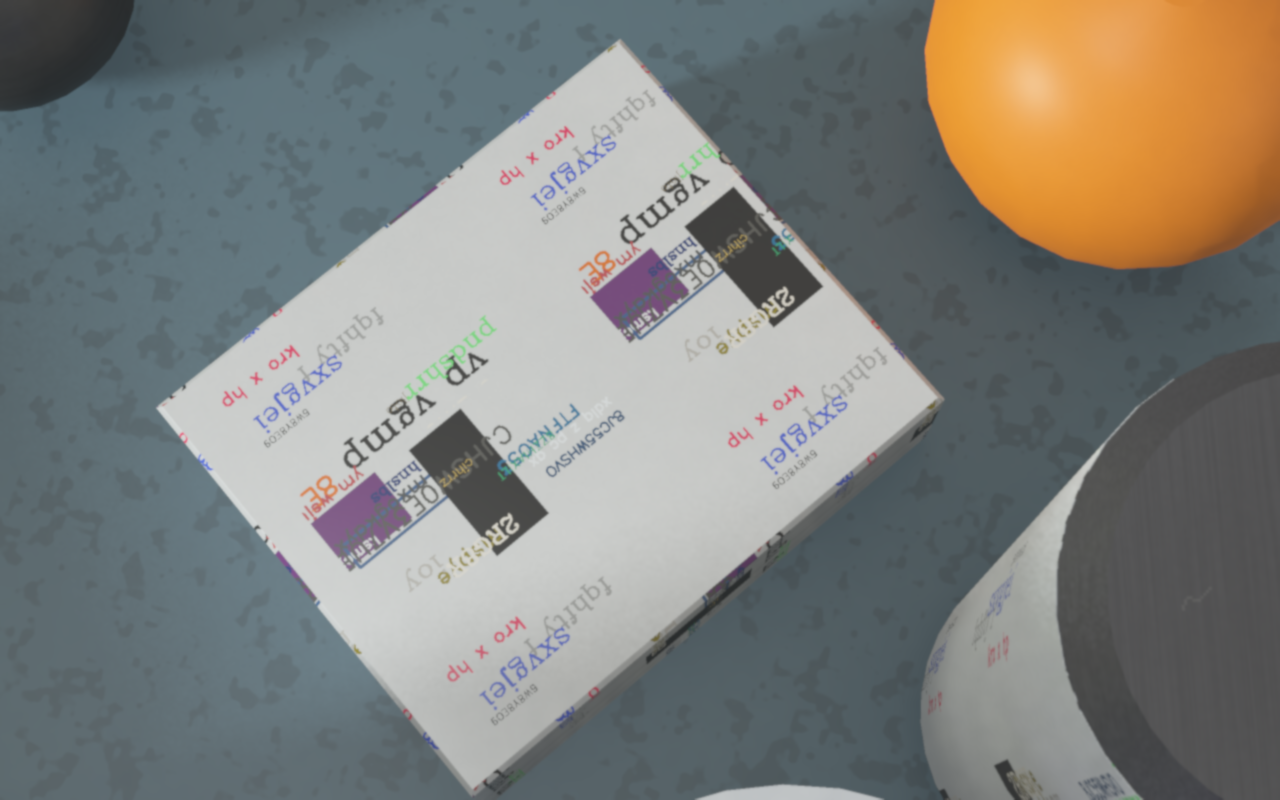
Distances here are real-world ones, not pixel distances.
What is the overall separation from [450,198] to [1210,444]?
0.15 metres

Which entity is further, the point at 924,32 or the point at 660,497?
the point at 924,32

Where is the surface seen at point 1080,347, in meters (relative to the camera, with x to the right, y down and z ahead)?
(0.070, -0.008, 0.351)

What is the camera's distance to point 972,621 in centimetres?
28.2

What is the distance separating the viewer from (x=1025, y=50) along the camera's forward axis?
308 millimetres

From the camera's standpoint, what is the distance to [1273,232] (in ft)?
1.17

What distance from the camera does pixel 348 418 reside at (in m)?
0.32

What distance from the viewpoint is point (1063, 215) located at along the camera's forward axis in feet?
1.04

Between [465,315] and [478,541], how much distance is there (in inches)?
1.33

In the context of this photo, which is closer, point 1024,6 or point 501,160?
point 1024,6

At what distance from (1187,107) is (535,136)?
0.313 feet

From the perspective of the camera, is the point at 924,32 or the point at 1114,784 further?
the point at 924,32

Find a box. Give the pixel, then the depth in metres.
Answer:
(553, 419), 0.322 metres

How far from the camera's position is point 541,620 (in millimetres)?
315

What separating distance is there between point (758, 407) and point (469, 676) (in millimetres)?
57

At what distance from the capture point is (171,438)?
351 mm

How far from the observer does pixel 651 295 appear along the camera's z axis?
326 mm

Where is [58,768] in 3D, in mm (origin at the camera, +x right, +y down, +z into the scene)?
(-90, 57, 340)
